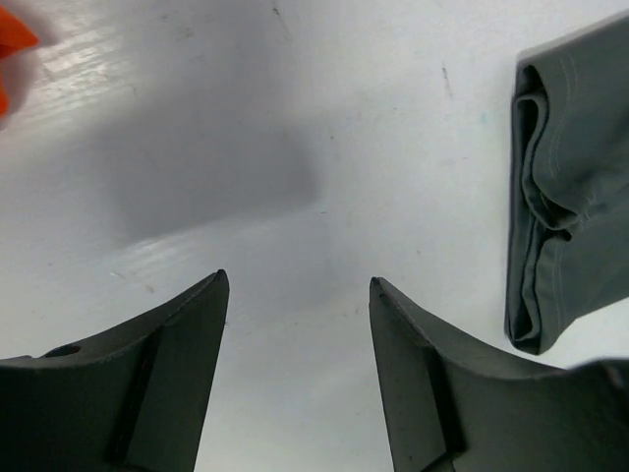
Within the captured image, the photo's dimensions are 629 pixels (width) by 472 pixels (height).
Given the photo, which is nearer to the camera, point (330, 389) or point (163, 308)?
point (163, 308)

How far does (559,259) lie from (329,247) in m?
0.17

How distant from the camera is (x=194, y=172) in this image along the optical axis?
16.6 cm

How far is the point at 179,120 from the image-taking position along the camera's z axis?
0.15 m

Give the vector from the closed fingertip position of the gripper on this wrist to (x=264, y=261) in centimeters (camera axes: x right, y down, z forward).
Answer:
(-1.9, -0.6, 4.7)

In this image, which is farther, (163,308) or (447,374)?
(163,308)

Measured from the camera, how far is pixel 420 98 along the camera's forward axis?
18.6 cm

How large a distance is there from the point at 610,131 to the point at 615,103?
0.054ft

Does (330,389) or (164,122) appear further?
(330,389)

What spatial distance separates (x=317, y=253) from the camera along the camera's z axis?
205 millimetres

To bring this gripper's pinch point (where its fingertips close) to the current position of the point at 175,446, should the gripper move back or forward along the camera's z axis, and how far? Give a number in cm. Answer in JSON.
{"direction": "back", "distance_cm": 5.2}

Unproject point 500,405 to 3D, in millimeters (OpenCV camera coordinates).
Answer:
(24, 21, 48)

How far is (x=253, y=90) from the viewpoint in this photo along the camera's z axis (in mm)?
160

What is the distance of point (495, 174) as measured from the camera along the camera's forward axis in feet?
0.73

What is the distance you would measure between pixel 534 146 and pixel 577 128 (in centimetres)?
3.5

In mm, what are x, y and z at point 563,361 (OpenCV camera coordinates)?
(226, 111, 342)

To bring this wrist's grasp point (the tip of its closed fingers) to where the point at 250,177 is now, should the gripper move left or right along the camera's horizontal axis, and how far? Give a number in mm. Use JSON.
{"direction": "left", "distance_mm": 23}

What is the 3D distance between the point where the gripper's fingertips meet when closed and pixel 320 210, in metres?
0.06

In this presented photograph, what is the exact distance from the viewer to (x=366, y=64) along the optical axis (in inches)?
6.72

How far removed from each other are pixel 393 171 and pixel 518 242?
0.11 metres

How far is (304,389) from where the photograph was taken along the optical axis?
0.25 m

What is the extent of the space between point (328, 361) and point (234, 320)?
72 millimetres

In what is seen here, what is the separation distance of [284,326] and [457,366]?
0.16 m

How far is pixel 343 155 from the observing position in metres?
0.19

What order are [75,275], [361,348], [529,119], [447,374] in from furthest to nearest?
[361,348], [529,119], [75,275], [447,374]

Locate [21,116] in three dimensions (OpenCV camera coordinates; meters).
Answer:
(-0.105, -0.044, 0.137)

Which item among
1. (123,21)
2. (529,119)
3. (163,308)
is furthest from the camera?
(529,119)
